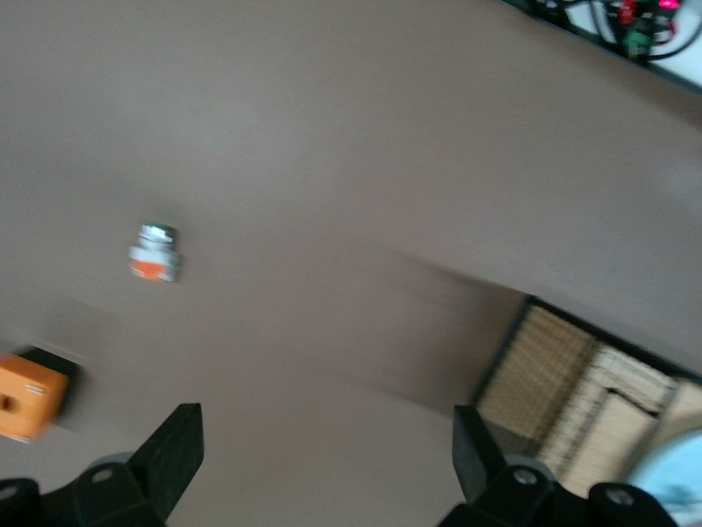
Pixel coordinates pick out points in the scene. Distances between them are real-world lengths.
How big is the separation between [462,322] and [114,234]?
0.436 metres

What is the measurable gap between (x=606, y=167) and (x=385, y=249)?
27.2cm

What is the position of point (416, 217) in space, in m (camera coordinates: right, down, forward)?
(0.073, -0.059, 0.502)

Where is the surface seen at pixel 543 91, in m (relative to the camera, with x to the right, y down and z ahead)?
(0.215, -0.200, 0.479)

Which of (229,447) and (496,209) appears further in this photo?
(229,447)

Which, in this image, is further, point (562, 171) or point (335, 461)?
point (335, 461)

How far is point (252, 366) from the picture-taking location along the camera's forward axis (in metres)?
0.532

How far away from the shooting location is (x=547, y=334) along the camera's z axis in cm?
44.3

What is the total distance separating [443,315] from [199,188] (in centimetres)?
33.1

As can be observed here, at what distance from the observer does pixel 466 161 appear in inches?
19.35

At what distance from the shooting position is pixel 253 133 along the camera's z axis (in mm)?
494

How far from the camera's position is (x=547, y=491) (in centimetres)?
10.0

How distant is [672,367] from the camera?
0.902ft

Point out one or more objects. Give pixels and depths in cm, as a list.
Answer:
- orange box [27,395]: 48.0 cm

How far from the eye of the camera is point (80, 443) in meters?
0.553

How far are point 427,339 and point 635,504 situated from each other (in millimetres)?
431

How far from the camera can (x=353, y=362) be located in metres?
0.527
